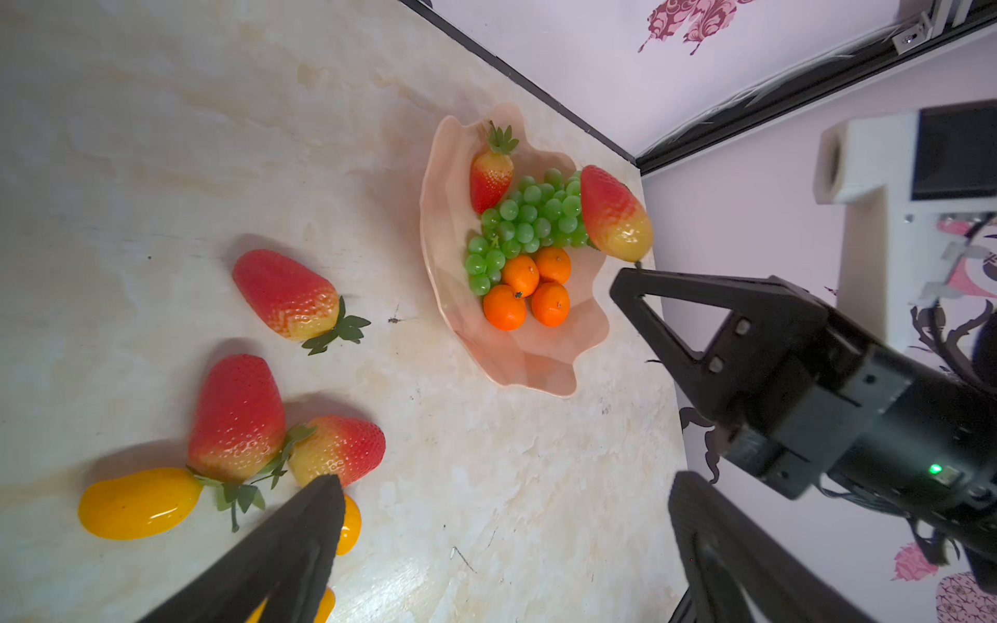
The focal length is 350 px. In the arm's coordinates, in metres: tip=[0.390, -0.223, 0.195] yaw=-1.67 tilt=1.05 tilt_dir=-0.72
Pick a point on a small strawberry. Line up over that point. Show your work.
Small strawberry: at (344, 448)
Spot straight below the gripper: (314, 457)
Offset right in the picture ≈ 0.016 m
Offset up in the picture ≈ 0.004 m
Picture right, in the arm's axes = (cos(yaw), sin(yaw)) = (cos(-1.67), sin(-1.67)) = (-0.099, -0.995)
Picture up, in the arm's axes = (-sin(yaw), cos(yaw)) = (0.995, -0.099)
Move = offset right × picture right + offset up × picture up = 0.016 × (-0.099, -0.995) + 0.004 × (0.995, -0.099) = (0.002, -0.016) m
New position = tip + move = (0.390, -0.223) + (0.002, -0.016) = (0.392, -0.239) m
Distance to move = √(0.002² + (-0.016)²) = 0.016 m
Lined up before moving (within 0.02 m)? 0.016 < 0.02, so yes
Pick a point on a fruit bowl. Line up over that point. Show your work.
Fruit bowl: at (531, 355)
Spot straight below the gripper: (314, 457)
Offset right in the picture ≈ 0.184 m
Offset up in the picture ≈ 0.074 m
Picture right, in the arm's axes = (cos(yaw), sin(yaw)) = (cos(-1.67), sin(-1.67)) = (-0.099, -0.995)
Picture up, in the arm's axes = (-sin(yaw), cos(yaw)) = (0.995, -0.099)
Move = offset right × picture right + offset up × picture up = 0.184 × (-0.099, -0.995) + 0.074 × (0.995, -0.099) = (0.055, -0.190) m
New position = tip + move = (0.390, -0.223) + (0.055, -0.190) = (0.445, -0.413) m
Distance to move = √(0.055² + (-0.190)²) = 0.198 m
Lined up before moving (within 0.02 m)? 0.198 ≥ 0.02, so no
